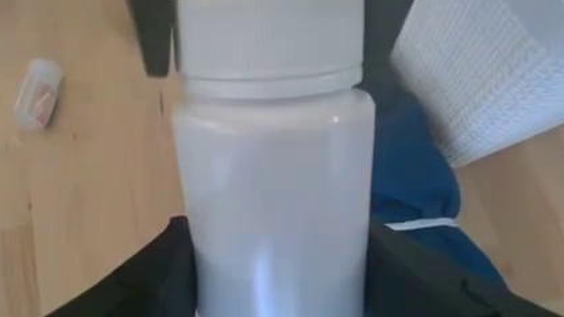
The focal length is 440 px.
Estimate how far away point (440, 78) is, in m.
0.277
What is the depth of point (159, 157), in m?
0.400
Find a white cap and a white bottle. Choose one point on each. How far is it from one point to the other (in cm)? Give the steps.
White cap: pixel (269, 41), depth ≈ 7.2 cm
White bottle: pixel (275, 119), depth ≈ 7.4 cm
Offset across the image ≈ 1.3 cm
Depth offset = 7.4 - 7.2 = 0.2 cm
Straight-line distance = √(offset across the image² + depth offset²) = √(1.3² + 0.2²) = 1.3 cm
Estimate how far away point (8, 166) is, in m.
0.417
